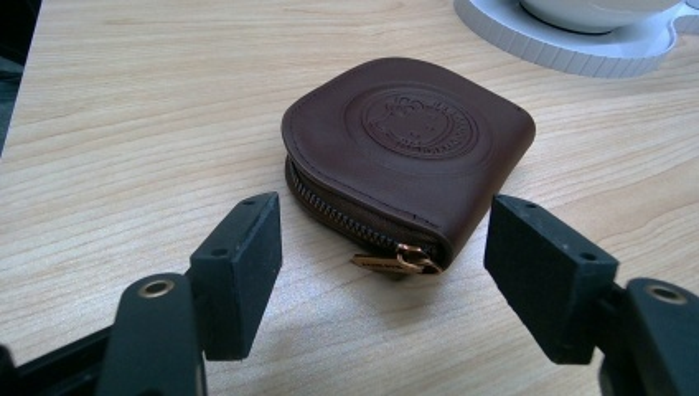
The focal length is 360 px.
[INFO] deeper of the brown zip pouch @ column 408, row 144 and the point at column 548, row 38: The point at column 548, row 38.
